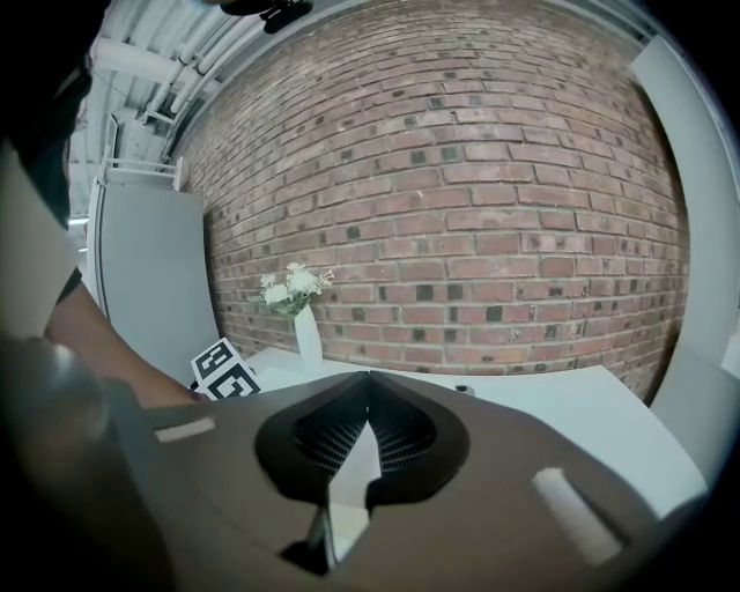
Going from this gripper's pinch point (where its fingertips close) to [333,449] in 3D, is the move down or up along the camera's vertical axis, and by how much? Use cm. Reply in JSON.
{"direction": "down", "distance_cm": 2.2}

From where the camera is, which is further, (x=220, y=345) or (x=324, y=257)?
(x=324, y=257)

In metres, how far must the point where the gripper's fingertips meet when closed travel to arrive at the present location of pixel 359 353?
0.46

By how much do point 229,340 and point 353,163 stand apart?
1.07m

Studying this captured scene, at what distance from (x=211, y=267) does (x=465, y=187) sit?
1.20 metres

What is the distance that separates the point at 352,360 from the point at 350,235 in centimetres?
39.3

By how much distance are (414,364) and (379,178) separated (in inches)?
21.02

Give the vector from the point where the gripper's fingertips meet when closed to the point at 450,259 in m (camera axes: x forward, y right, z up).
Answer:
(0.301, 0.204, 0.131)

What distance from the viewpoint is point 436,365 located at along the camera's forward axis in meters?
0.47

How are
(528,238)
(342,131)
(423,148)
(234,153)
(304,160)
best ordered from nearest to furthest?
(528,238) → (423,148) → (342,131) → (304,160) → (234,153)

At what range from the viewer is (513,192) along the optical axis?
32.4cm

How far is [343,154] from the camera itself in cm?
43.9

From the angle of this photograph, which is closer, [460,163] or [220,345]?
[220,345]

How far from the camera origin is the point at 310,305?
570 mm

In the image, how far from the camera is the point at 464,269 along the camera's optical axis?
0.40 m

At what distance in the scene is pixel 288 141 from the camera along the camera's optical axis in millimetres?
489

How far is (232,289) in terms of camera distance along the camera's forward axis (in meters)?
0.72

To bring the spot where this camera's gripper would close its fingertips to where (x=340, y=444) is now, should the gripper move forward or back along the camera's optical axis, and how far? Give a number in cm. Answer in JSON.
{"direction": "back", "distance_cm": 3.5}

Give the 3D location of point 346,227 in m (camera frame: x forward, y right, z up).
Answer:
(0.478, -0.069, 0.181)

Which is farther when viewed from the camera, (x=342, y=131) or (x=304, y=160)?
(x=304, y=160)

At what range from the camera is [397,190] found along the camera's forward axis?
41.5cm

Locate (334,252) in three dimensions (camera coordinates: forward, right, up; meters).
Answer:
(0.505, -0.105, 0.113)

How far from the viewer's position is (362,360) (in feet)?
1.77

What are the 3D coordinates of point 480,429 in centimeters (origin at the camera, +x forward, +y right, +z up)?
(4.3, 3.7, -4.6)

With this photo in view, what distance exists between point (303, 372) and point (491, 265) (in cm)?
62.0

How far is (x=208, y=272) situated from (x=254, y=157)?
67.8cm

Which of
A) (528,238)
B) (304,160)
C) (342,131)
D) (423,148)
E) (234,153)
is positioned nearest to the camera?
(528,238)
